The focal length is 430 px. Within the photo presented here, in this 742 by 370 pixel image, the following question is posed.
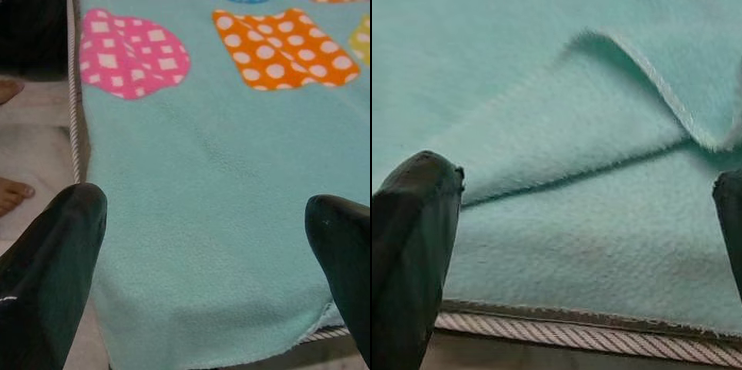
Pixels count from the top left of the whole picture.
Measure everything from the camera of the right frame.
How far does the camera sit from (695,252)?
14.2 centimetres

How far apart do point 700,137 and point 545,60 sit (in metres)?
0.076

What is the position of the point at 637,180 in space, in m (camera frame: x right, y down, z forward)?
(0.029, -0.002, 0.156)

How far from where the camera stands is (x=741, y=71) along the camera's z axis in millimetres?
125

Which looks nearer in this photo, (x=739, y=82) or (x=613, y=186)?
(x=739, y=82)

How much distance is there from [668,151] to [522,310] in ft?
0.287

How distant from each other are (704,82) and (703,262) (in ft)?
0.209

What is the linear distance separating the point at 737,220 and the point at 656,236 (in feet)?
0.186

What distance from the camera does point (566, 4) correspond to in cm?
19.8

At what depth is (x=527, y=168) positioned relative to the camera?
0.532ft

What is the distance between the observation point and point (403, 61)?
20.9cm

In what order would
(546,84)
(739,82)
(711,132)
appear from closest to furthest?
(739,82), (711,132), (546,84)

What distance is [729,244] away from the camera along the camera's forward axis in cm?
9.7

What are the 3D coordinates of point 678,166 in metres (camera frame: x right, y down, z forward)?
(0.043, -0.007, 0.153)

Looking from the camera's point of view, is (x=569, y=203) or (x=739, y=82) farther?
(x=569, y=203)

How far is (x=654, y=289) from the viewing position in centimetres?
14.5

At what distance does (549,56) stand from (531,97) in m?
0.025

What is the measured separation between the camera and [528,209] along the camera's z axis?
0.162 meters

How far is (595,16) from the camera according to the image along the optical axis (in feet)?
0.618

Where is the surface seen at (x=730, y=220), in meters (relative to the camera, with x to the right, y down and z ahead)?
(0.038, 0.008, 0.095)

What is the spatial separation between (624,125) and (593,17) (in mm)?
61

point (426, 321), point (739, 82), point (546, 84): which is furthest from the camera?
point (546, 84)
